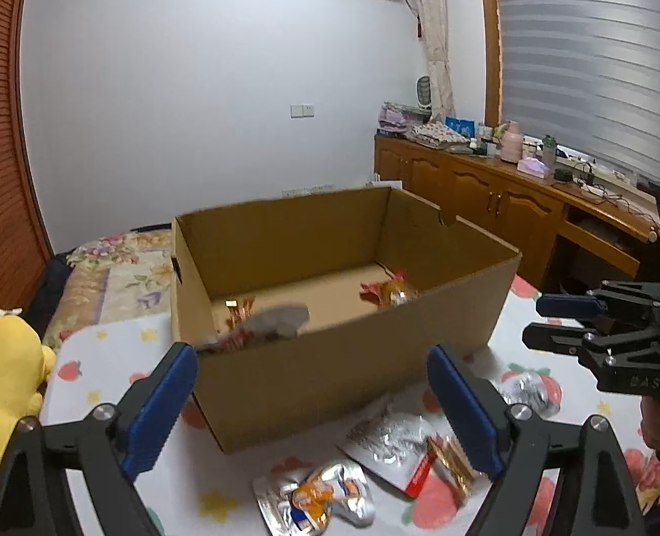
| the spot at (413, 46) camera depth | 1961 millimeters |
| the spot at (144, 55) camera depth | 1288 millimeters |
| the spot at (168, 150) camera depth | 1667 millimeters |
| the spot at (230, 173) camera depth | 1933 millimeters |
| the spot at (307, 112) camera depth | 1942 millimeters |
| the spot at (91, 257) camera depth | 924 millimeters |
